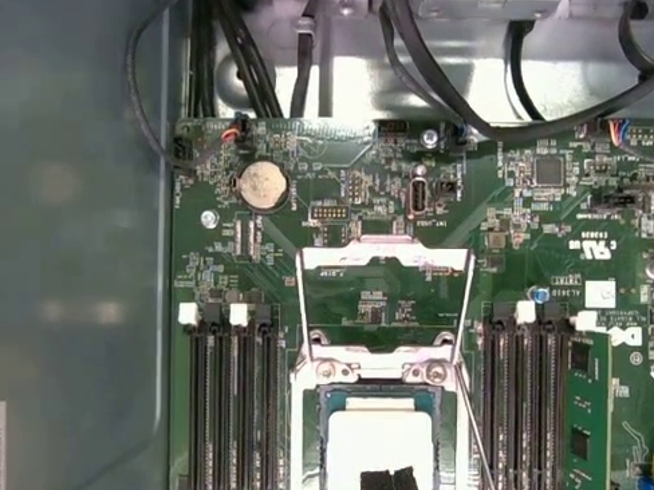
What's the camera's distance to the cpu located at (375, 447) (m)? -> 0.213
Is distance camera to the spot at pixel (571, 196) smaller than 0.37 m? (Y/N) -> Y
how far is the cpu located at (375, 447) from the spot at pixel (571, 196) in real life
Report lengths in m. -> 0.135
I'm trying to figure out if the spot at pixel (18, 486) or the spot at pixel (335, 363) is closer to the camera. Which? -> spot at pixel (18, 486)
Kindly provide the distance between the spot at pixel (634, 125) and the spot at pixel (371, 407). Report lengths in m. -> 0.166
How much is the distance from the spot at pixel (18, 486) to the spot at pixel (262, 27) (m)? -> 0.210
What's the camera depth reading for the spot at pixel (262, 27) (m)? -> 0.257
